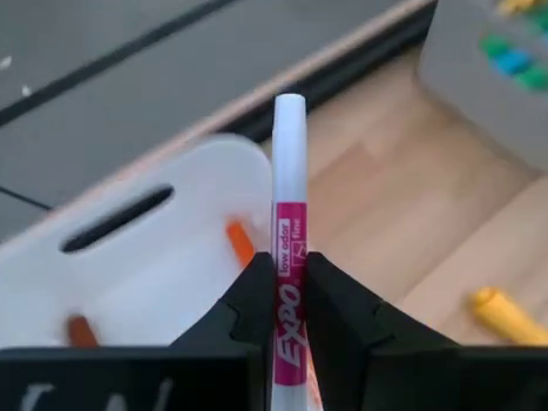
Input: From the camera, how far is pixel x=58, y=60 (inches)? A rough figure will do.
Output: 52 in.
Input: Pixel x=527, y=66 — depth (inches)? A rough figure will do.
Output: 9 in.
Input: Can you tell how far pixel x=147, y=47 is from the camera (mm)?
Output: 1341 mm.
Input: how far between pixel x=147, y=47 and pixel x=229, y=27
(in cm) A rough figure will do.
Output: 31 cm.
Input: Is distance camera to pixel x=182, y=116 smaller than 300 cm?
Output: Yes.
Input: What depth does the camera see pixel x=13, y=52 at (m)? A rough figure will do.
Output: 1.32 m.
